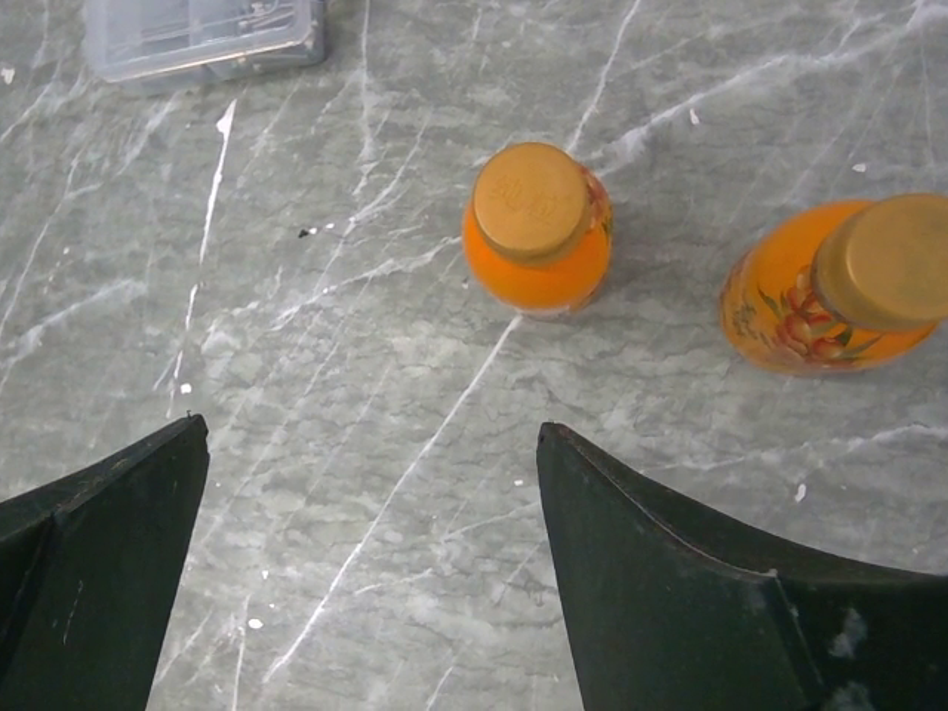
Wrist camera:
**The cap at (907, 258) would linger in the frame longest under a pan in which direction, left or right?**
Right

**To lose sight of the orange bottle at (846, 288) as quickly as possible by panning, which way should the camera go, right or left?**
Left

**Sorting detections by x ascending, would the orange bottle at (846, 288) come before or after an object sitting exactly at the image centre?**
After

**If the image were flipped top to bottom before planning, on which side, right or left, would the cap at (907, 258) appear?**
Right

